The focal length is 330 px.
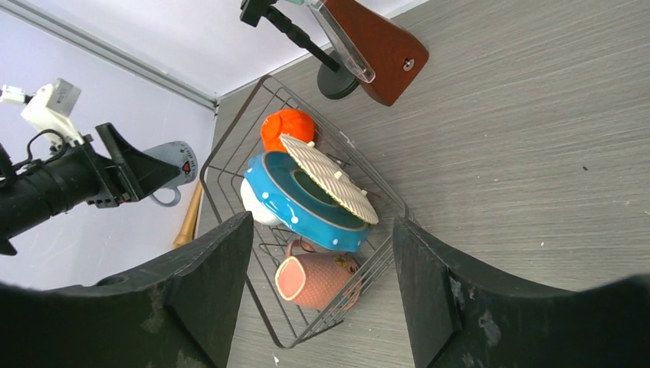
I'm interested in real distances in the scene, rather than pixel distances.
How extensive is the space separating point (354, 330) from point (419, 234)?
420 mm

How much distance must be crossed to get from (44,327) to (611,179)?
452 mm

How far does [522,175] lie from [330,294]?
0.277 meters

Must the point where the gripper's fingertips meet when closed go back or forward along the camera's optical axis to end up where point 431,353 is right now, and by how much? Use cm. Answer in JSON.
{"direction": "back", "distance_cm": 5.4}

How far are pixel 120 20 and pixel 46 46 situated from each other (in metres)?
0.163

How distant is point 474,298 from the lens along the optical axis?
0.225 ft

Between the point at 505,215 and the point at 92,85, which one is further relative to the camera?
the point at 92,85

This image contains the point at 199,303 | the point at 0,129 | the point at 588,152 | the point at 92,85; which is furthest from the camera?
the point at 92,85

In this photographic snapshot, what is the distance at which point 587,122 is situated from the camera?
37.1 centimetres

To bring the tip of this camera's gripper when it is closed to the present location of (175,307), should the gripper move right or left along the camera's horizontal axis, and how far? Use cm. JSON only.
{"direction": "left", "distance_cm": 3.1}

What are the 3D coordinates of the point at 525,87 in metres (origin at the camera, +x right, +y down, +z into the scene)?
(0.255, -0.125, 0.422)

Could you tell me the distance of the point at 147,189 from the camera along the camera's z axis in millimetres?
425

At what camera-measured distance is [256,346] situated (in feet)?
1.969

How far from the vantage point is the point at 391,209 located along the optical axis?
1.640 feet

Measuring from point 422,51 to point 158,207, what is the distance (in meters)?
0.709

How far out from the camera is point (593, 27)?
39.1 cm

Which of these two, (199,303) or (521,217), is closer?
(199,303)

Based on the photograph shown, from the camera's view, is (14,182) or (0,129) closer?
(14,182)

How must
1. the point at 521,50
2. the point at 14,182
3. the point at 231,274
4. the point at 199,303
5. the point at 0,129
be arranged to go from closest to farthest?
the point at 199,303, the point at 231,274, the point at 14,182, the point at 521,50, the point at 0,129

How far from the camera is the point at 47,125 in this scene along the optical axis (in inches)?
14.57

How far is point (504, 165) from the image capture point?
1.359 ft

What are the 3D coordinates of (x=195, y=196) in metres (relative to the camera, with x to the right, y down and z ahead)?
(-0.356, 0.031, 0.896)

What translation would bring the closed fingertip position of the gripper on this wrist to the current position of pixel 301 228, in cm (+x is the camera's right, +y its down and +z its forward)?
(-2.6, 3.2, 22.7)

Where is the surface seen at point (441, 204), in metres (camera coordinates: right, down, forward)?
(0.156, 0.026, 0.453)

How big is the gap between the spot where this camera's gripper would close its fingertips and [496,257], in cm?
32.7

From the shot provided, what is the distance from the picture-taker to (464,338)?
7.4 cm

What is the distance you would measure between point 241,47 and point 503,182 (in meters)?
0.618
